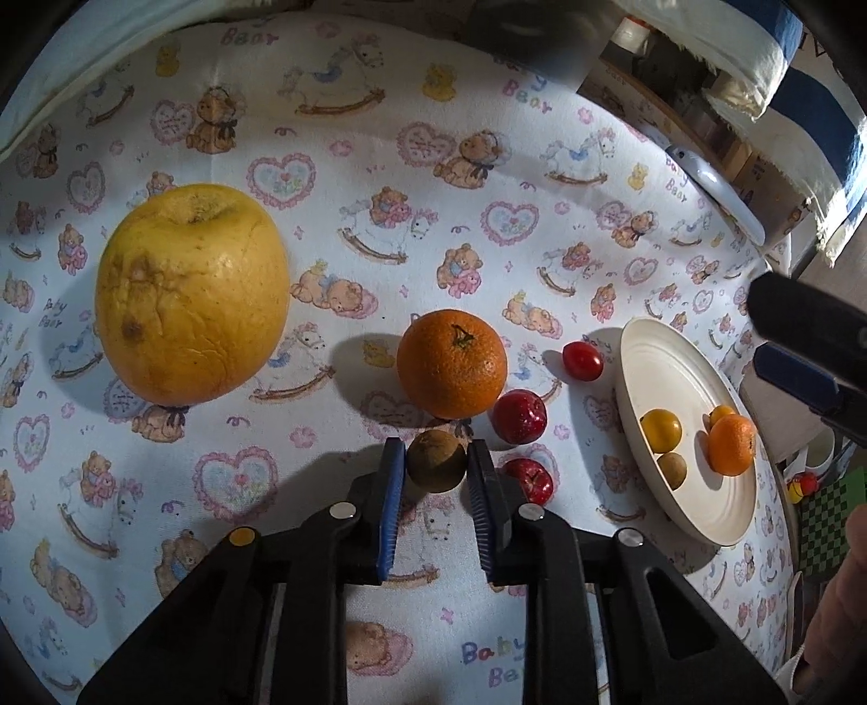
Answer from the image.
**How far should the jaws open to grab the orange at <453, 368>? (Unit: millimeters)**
approx. 49 millimeters

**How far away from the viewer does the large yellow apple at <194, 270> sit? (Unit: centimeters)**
approx. 7.8 centimeters

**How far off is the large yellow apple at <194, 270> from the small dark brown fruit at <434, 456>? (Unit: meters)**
approx. 0.101 meters

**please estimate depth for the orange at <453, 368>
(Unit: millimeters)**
approx. 132 millimeters

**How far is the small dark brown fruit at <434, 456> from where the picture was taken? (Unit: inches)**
approx. 4.6 inches

